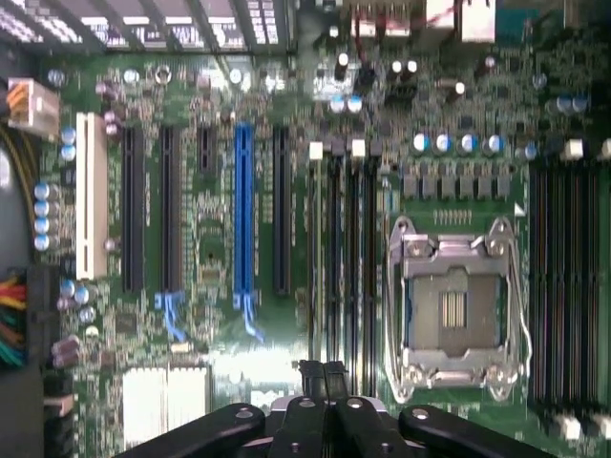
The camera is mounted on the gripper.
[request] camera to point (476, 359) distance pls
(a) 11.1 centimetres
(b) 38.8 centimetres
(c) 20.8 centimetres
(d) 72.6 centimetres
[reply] c
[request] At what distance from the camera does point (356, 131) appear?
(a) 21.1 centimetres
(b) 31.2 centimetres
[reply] a
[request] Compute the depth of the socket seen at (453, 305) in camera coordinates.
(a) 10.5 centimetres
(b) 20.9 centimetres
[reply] b
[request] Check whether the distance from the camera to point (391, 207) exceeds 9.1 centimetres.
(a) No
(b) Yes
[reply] b
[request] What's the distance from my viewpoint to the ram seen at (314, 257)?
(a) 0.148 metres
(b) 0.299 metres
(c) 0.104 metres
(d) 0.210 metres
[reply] d
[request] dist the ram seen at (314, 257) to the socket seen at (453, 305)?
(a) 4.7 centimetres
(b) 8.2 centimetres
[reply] b
